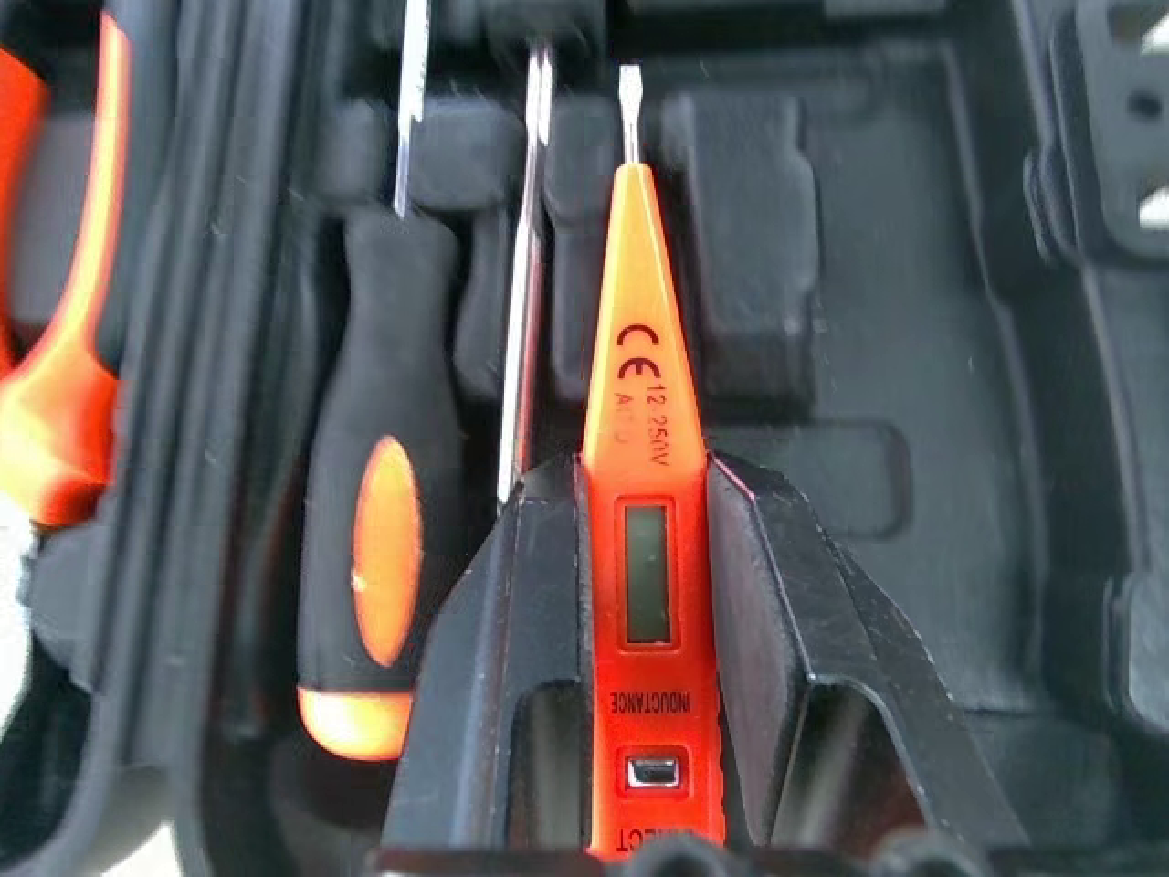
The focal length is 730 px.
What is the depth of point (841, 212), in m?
0.12
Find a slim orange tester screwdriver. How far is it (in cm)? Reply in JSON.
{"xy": [654, 684], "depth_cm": 8.7}
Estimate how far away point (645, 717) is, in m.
0.09
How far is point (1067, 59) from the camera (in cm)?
10.3
